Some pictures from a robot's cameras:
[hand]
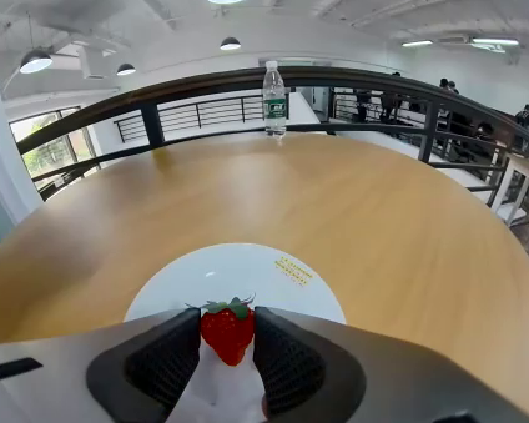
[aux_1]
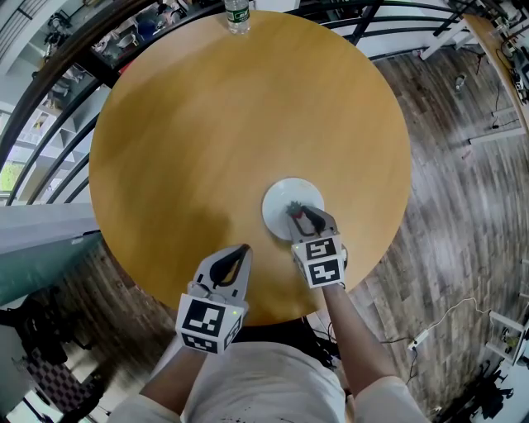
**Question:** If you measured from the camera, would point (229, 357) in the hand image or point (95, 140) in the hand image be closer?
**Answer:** Point (229, 357) in the hand image

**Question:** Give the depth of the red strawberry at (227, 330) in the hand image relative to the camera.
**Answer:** Approximately 3.9 inches

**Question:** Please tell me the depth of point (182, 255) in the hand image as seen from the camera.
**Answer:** Approximately 7.1 inches

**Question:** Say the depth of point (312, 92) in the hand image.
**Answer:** Approximately 217.3 inches

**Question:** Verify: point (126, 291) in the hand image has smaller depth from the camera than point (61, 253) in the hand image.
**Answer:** Yep

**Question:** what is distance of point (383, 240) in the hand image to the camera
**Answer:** Approximately 7.7 inches

